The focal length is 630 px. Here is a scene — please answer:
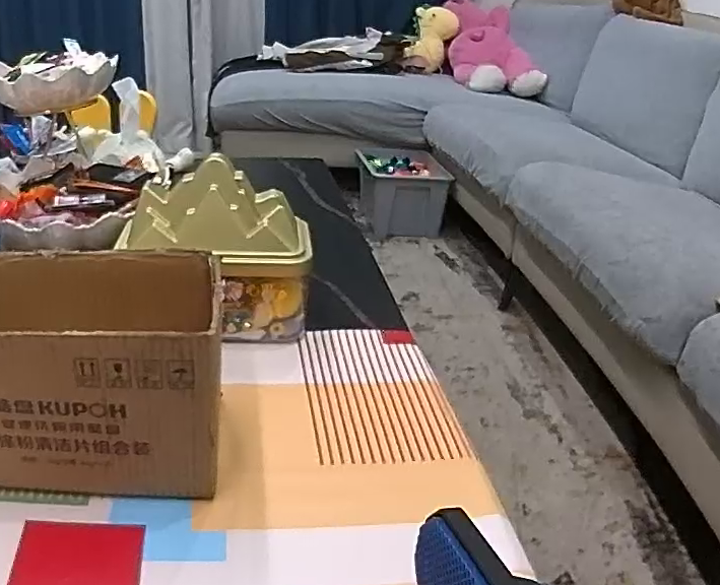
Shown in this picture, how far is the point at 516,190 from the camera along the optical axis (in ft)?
4.845

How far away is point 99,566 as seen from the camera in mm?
390

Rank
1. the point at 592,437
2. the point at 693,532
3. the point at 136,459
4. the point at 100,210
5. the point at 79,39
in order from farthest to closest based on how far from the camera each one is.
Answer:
the point at 79,39 → the point at 592,437 → the point at 693,532 → the point at 100,210 → the point at 136,459

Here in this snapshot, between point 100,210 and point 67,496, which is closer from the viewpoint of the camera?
point 67,496

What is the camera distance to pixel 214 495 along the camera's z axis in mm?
473

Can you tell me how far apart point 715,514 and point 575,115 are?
1.659 m

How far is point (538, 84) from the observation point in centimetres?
236.1

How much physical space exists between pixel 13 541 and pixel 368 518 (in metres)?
0.278

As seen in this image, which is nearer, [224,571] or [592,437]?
[224,571]

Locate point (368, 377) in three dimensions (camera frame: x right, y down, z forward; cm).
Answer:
(0.9, 8.7, 64.8)

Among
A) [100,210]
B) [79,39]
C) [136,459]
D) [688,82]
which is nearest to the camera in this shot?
[136,459]

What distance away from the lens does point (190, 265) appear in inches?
20.67

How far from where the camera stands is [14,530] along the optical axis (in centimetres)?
40.2

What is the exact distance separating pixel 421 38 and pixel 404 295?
1.513 meters

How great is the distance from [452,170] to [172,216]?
4.805ft

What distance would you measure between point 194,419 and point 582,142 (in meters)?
1.702

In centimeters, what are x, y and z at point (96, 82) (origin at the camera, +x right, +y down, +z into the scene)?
(-34.5, -29.5, 77.1)

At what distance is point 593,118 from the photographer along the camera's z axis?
2070 mm

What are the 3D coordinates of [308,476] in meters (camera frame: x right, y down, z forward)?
(-0.040, 0.153, 0.509)

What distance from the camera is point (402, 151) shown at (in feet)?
7.257

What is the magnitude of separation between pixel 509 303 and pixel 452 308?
17.4 centimetres

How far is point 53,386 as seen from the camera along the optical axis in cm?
39.2

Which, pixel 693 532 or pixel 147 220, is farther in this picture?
pixel 693 532
